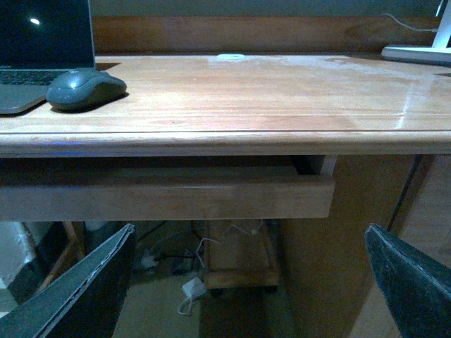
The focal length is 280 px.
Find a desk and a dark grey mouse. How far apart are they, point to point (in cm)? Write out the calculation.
Desk: pixel (232, 198), depth ~ 30.9 cm
Dark grey mouse: pixel (85, 88), depth ~ 31.2 cm
Difference in the image plane ~ 20.6 cm
Depth difference = 31.2 - 30.9 = 0.3 cm
Total distance = sqrt(difference in the image plane**2 + depth difference**2) = sqrt(20.6**2 + 0.3**2) = 20.6 cm
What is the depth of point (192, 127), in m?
0.277
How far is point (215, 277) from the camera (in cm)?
112.1
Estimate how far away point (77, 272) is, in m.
0.074
